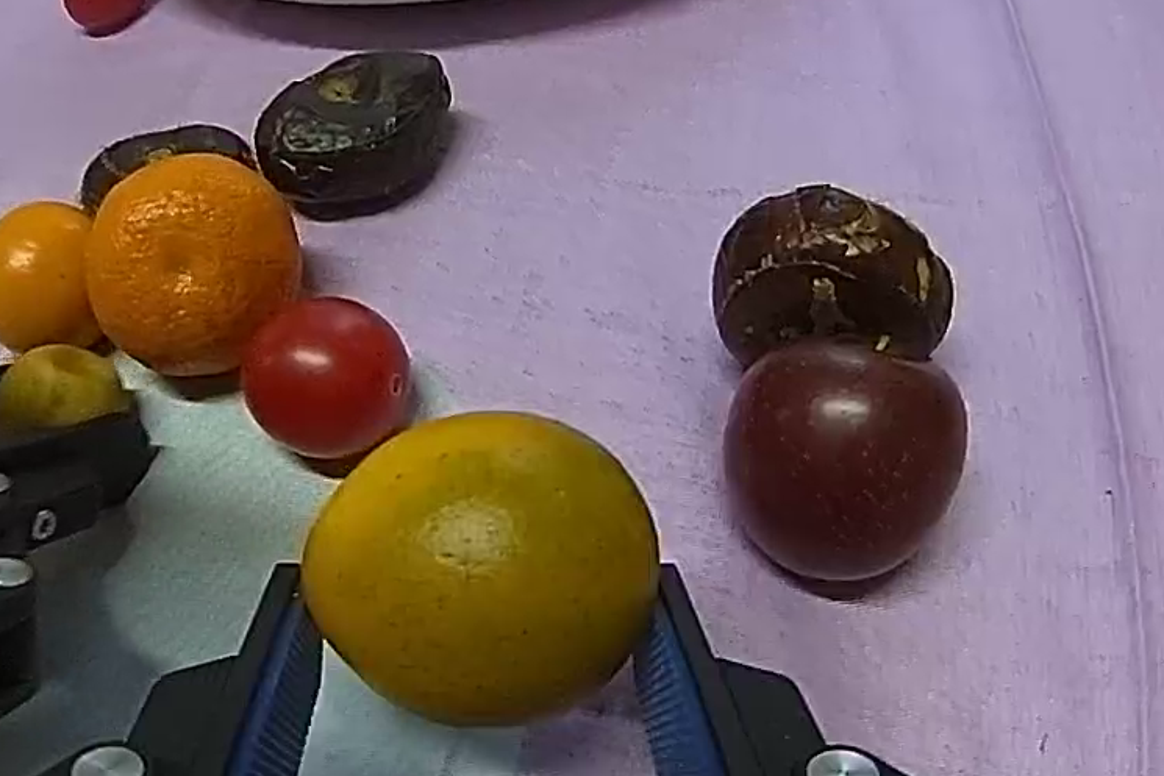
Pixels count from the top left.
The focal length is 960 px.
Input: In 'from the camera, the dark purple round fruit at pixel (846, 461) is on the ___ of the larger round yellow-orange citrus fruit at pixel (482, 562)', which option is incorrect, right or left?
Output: left
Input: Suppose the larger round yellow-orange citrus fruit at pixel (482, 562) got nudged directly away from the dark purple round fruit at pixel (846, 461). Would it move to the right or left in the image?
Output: left
